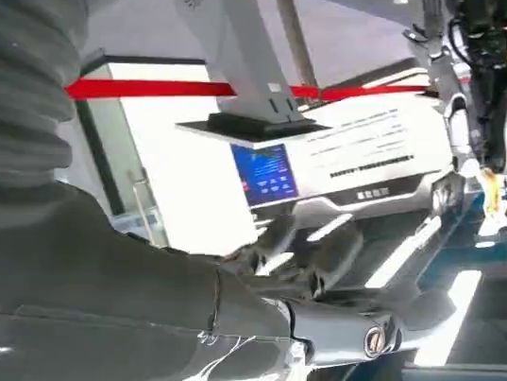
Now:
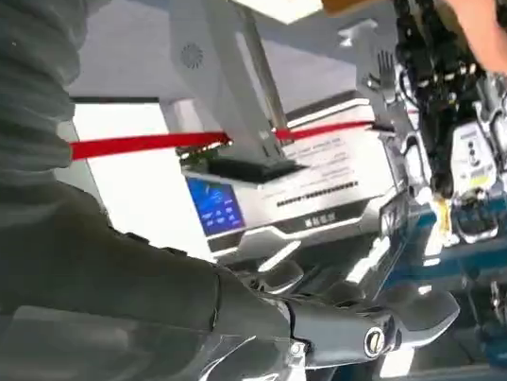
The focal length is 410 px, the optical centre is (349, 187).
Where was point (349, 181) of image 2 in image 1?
[405, 154]
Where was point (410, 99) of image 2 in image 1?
[460, 54]
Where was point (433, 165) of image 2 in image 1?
[484, 134]
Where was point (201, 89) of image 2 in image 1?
[203, 33]
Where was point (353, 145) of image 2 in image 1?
[407, 115]
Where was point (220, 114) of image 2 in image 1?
[223, 62]
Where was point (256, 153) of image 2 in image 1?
[261, 107]
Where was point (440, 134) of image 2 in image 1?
[494, 96]
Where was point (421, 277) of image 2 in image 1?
[472, 260]
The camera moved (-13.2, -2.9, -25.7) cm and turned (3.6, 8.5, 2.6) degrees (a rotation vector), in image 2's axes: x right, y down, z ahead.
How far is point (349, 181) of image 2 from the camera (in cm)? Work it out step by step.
Match in image 1: (405, 154)
Lens distortion: small
Corrected for the turn = (405, 154) rotated by (-3.6, -8.5, -2.6) degrees = (343, 179)
Parallax in x = 343 - 349 = -6 px, too small to triangulate
Estimated depth: about 787.4 cm
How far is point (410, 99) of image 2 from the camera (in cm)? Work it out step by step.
Match in image 1: (460, 54)
Lens distortion: small
Corrected for the turn = (460, 54) rotated by (-3.6, -8.5, -2.6) degrees = (390, 82)
Parallax in x = 390 - 410 = -20 px
Pixels from centre = 390 - 349 = 41 px
Depth = (focal length * move right - pixels from centre * move ahead) / parallax = (410 * (-13.2) - 41 * (-25.7)) / (-20) = (-5412 - (-1053.7)) / (-20) = -4358.3 / (-20) = 217.9 cm
